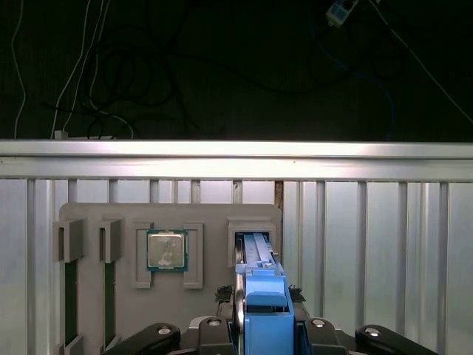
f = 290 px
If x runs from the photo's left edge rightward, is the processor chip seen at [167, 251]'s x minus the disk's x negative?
yes
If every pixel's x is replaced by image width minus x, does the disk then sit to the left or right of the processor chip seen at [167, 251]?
left
